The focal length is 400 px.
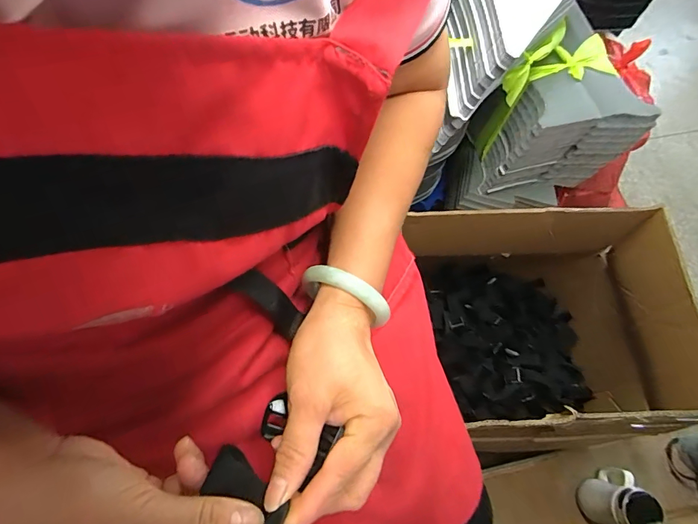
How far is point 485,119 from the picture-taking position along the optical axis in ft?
2.897

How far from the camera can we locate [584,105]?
0.730m

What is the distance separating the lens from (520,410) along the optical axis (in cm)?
76.6

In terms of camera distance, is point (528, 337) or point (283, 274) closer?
point (283, 274)

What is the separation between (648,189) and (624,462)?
921mm

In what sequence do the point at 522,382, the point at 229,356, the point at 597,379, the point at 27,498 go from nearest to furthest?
the point at 27,498 → the point at 229,356 → the point at 522,382 → the point at 597,379

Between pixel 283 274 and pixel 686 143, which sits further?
pixel 686 143

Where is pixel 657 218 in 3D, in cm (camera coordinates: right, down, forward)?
(52.5, -7.2, 69.3)

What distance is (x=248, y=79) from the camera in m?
0.172

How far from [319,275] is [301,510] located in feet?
0.466

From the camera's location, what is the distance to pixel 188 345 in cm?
27.1

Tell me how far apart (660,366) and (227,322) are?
744 millimetres

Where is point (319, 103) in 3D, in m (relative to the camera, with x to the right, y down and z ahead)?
(-0.015, -0.078, 0.200)

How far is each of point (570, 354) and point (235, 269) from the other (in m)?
0.972

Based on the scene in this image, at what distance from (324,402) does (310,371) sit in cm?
2.0

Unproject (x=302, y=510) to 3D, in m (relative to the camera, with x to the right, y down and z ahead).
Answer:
(-0.025, 0.134, 0.210)

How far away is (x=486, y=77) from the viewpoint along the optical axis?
0.554 m

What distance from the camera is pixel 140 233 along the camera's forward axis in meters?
0.187

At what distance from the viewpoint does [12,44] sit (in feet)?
0.414

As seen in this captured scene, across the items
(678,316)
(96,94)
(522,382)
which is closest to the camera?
(96,94)

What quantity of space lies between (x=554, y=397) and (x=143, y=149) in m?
0.832

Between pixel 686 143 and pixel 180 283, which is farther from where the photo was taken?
pixel 686 143

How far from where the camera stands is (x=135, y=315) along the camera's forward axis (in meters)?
0.196
